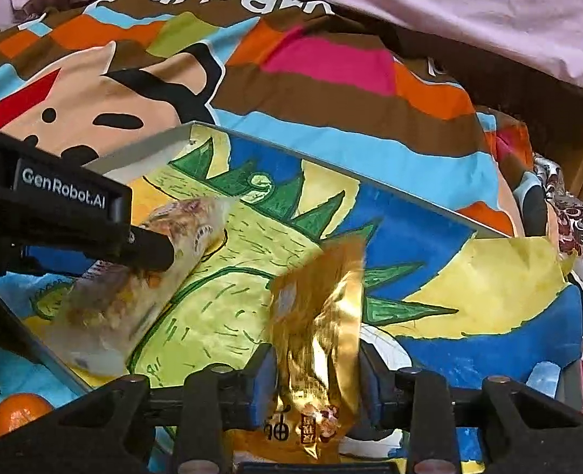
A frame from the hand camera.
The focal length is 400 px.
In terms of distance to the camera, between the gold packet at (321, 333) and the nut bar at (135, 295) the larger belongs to the nut bar.
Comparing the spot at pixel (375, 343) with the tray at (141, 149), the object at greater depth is the tray at (141, 149).
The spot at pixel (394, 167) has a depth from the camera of 37.5cm.
